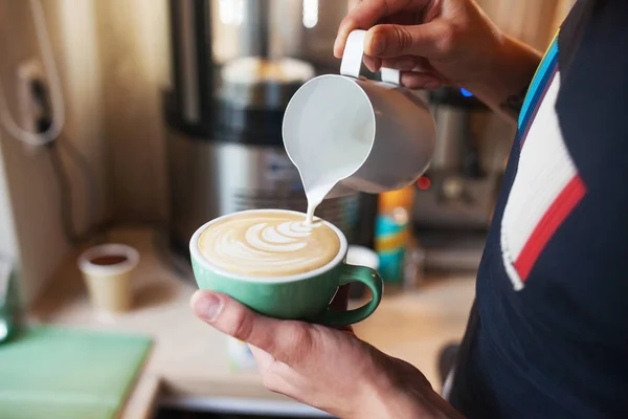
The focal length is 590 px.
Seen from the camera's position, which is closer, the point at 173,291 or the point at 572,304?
the point at 572,304

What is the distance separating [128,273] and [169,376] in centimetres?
20

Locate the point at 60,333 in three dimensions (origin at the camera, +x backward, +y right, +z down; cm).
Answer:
(-94, -41, 20)

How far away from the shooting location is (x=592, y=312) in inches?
15.6

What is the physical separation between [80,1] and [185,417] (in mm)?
818

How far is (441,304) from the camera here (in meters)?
1.06

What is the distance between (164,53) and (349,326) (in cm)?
78

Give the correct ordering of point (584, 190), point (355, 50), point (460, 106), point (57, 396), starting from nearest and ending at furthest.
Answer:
1. point (584, 190)
2. point (355, 50)
3. point (57, 396)
4. point (460, 106)

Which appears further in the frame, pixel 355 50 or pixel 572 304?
pixel 355 50

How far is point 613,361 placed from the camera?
1.32ft

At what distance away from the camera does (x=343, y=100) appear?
0.61 meters

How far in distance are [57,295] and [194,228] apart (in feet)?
0.87

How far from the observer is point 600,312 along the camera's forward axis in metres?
0.39

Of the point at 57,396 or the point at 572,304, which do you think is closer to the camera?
the point at 572,304

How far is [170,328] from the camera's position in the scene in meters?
0.97

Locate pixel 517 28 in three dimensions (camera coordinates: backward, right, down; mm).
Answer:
(-1021, 354, -314)

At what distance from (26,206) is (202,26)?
41 cm

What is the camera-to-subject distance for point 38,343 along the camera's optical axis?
91 centimetres

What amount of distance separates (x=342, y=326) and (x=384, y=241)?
55cm

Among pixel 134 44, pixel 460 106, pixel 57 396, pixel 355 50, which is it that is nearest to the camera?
pixel 355 50

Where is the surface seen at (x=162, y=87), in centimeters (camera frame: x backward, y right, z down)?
(-112, -29, -23)

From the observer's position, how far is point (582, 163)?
1.28 ft

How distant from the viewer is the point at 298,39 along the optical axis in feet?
3.71
